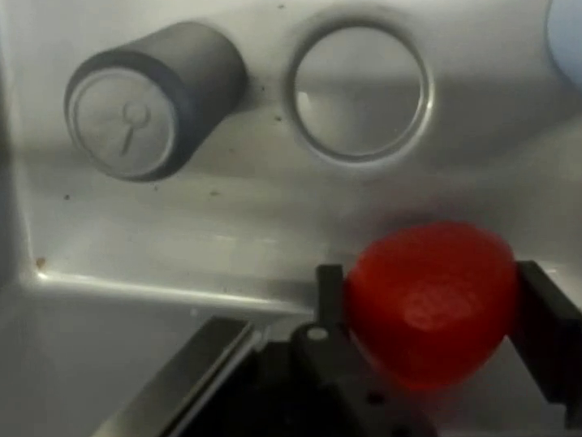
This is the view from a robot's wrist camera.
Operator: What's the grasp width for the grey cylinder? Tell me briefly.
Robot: It measures about 2.8 cm.
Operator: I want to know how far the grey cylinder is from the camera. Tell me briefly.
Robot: Roughly 12.2 cm from the viewpoint.
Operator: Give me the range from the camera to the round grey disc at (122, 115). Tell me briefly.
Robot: The camera is 12.5 cm from the round grey disc at (122, 115).
